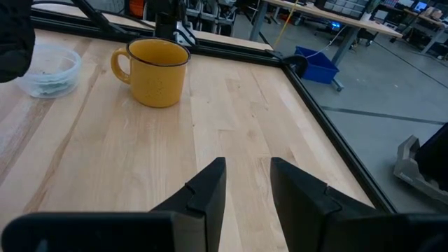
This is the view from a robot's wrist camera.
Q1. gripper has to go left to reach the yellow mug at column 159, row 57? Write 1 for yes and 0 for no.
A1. 1

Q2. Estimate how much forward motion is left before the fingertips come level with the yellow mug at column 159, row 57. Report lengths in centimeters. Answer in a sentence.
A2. The yellow mug at column 159, row 57 lies ahead of the gripper tips, along the gripper axis, by 37.8 cm.

